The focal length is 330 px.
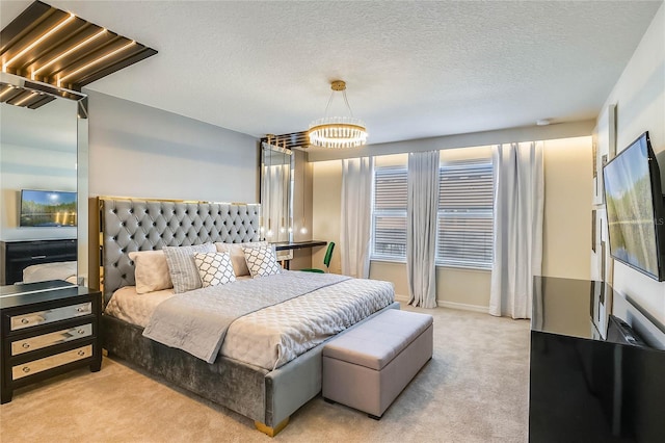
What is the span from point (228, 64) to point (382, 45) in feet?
4.13

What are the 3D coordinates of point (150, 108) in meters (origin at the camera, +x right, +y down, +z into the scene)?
(-2.10, -1.30, 3.81)

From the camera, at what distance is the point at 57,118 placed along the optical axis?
9.93 feet

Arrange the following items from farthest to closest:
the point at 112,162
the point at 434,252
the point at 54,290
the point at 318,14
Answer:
the point at 434,252 > the point at 112,162 > the point at 54,290 > the point at 318,14

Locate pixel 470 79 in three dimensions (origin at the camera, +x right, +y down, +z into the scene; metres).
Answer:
(1.23, -1.27, 2.96)

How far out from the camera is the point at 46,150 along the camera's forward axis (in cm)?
295

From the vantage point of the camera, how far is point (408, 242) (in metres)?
5.37

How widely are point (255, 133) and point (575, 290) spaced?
440 cm

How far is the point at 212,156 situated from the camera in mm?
4566

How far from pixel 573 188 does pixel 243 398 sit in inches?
181

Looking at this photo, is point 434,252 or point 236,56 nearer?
point 236,56

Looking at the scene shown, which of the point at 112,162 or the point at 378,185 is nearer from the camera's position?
the point at 112,162

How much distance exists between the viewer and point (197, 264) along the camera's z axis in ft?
11.1

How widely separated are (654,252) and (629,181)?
491 mm

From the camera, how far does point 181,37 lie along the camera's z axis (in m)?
2.30

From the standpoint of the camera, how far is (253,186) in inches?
205

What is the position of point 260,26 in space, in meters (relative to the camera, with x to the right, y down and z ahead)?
(-0.47, -1.27, 2.15)

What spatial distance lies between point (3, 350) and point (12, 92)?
6.73 ft

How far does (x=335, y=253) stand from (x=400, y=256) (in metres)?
1.26

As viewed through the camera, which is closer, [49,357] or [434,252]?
[49,357]

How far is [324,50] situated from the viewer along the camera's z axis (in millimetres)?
2449

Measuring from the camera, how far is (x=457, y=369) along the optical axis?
3.07m

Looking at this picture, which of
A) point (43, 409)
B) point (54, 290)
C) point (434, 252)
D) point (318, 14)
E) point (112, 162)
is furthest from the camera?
point (434, 252)
